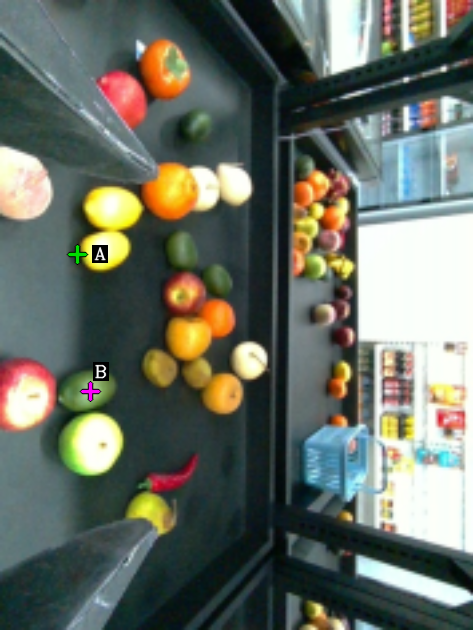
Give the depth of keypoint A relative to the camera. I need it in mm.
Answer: About 593 millimeters
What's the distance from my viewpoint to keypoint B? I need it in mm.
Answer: About 561 millimeters
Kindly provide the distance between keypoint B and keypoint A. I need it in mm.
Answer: About 206 millimeters
